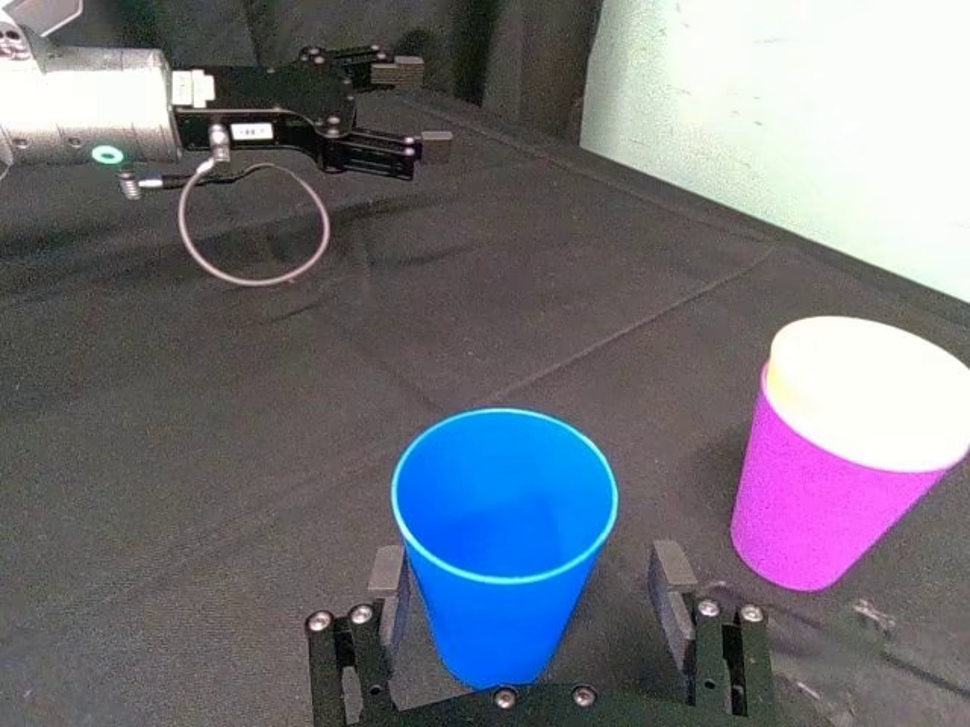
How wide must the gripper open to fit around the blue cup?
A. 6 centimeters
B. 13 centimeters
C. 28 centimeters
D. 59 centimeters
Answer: A. 6 centimeters
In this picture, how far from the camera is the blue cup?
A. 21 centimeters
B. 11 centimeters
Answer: A. 21 centimeters
